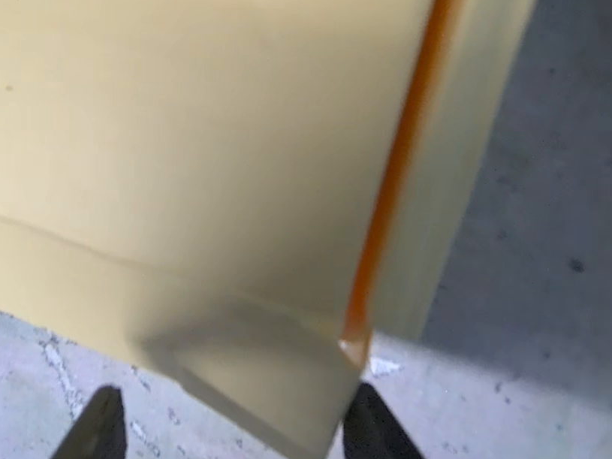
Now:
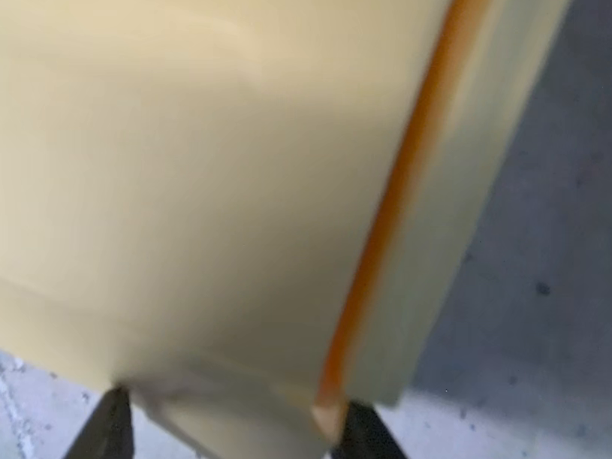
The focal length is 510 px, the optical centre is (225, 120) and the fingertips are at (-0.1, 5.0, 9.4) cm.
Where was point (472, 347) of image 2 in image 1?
[507, 322]
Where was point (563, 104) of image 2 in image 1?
[596, 86]
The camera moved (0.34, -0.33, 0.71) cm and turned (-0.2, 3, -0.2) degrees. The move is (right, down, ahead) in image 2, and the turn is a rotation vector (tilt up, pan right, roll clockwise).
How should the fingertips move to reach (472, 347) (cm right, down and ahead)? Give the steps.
Same point in image 1: (507, 322)
Lens distortion: small
Corrected for the turn = (507, 322) rotated by (0.2, -3, 0.2) degrees = (472, 315)
Parallax in y = 315 − 347 = -32 px
Pixels from centre = 315 − 120 = 195 px
Depth = (focal length × move down − pixels from centre × move ahead) ÷ parallax = (510 × (-0.33) − 195 × 0.71) ÷ (-32) = (-168.3 − 138.45) ÷ (-32) = -306.75 ÷ (-32) = 9.6 cm
Right of the camera ≈ 4.6 cm
Down from the camera ≈ 4.0 cm
From the fingertips = (right, down, depth) − fingertips = (4.6, 4.0, 9.6) − (-0.1, 5.0, 9.4) = (4.7, -1.0, 0.2) cm
Between the fingers? maybe
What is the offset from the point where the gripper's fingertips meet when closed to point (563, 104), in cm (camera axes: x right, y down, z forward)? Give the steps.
Same point in image 1: (596, 86)
Lens distortion: small
Corrected for the turn = (596, 86) rotated by (0.2, -3, 0.2) degrees = (557, 87)
Parallax in y = 87 − 104 = -17 px
Pixels from centre = 87 − 120 = -33 px
Depth = (focal length × move down − pixels from centre × move ahead) ÷ parallax = (510 × (-0.33) − (-33) × 0.71) ÷ (-17) = (-168.3 − (-23.43)) ÷ (-17) = -144.87 ÷ (-17) = 8.5 cm
Right of the camera = (x − centre x) × depth ÷ focal length = (563 − 225) × 8.5 ÷ 510 = 5.6 cm
Down from the camera = (y − centre y) × depth ÷ focal length = (104 − 120) × 8.5 ÷ 510 = -0.3 cm
From the fingertips = (right, down, depth) − fingertips = (5.6, -0.3, 8.5) − (-0.1, 5.0, 9.4) = (5.7, -5.3, -0.9) cm
Between the fingers? no
